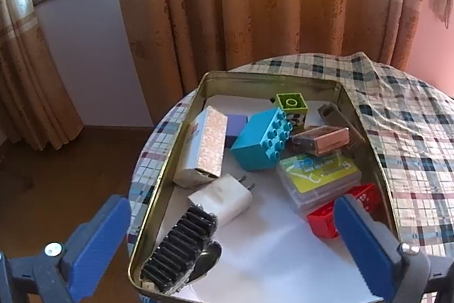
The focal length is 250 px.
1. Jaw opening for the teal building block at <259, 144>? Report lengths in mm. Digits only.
47
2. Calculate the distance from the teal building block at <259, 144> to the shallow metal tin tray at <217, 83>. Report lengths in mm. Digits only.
150
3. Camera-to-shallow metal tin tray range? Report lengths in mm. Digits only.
343
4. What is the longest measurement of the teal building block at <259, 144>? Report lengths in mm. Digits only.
72
